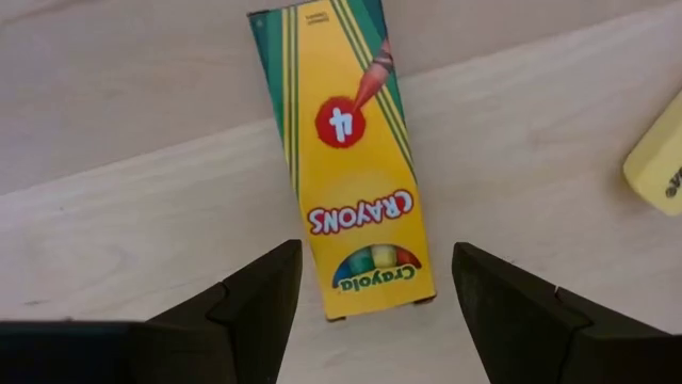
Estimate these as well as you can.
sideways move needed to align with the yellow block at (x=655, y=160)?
Around 9.5 cm to the right.
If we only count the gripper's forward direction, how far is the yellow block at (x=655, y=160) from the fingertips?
Still 1.6 cm.
